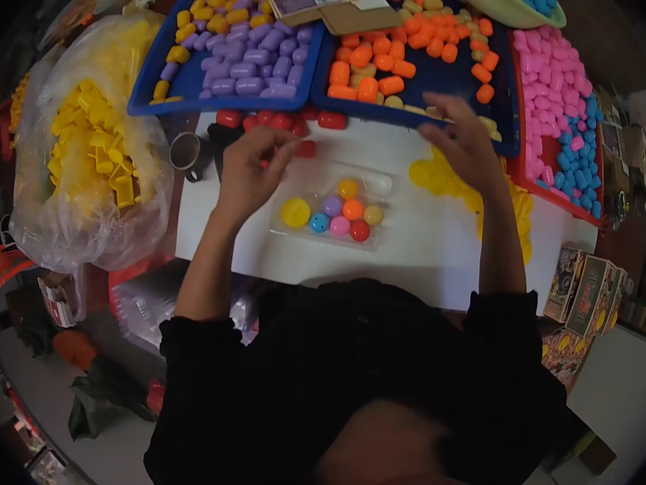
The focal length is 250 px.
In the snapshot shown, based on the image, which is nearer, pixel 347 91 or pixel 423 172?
pixel 347 91

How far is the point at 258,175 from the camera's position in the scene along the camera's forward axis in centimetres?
24.7

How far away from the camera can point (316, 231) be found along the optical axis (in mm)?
374

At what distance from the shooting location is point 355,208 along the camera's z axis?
0.371 meters

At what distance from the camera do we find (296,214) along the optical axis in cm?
35.7

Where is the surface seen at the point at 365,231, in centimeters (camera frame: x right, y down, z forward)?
(6.5, -1.6, 37.4)

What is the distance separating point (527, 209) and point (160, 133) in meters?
0.729

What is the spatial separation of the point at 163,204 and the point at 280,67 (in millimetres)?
327

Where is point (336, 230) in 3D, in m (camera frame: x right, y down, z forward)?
(0.020, -0.018, 0.375)

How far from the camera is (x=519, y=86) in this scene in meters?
0.295

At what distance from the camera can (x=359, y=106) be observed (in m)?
0.357

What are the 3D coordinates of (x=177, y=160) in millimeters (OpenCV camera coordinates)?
(-255, -142, 363)

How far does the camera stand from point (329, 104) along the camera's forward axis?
0.345 m

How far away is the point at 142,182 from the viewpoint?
376mm

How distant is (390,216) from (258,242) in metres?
0.226

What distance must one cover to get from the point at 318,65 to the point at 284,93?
0.070m

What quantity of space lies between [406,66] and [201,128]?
397mm

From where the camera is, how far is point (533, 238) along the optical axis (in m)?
0.421

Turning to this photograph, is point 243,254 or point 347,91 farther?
point 243,254

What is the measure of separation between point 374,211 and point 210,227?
0.231 metres
